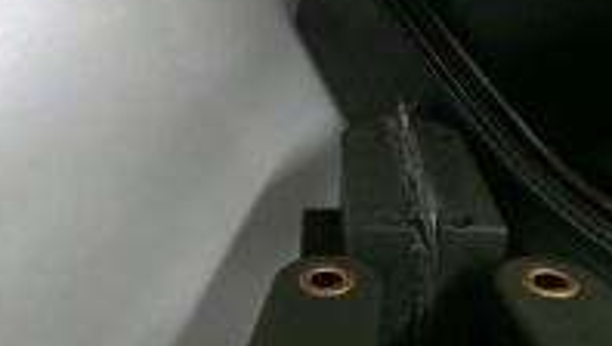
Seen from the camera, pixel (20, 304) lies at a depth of 11cm.
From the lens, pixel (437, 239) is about 8cm away.
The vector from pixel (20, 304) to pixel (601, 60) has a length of 10cm.
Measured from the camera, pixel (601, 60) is 10cm away.
